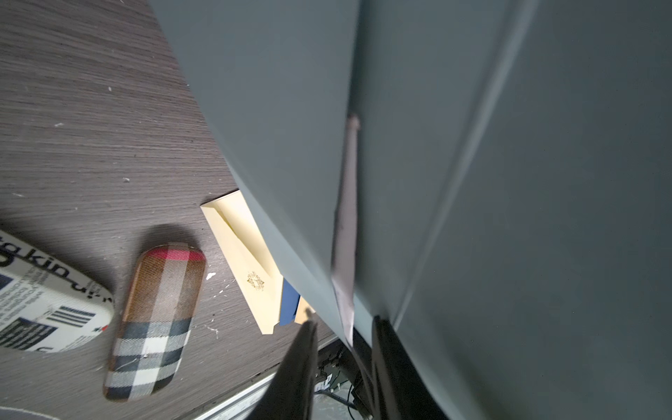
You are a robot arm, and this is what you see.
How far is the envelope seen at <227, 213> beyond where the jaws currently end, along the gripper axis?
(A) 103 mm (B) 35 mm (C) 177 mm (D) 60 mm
(C) 177 mm
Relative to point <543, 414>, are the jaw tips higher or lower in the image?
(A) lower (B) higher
(B) higher
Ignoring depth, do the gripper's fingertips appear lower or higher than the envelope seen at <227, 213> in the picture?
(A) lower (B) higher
(A) lower
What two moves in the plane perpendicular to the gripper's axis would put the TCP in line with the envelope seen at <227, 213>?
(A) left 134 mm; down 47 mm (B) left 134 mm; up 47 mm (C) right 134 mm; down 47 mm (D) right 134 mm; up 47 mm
(A) left 134 mm; down 47 mm
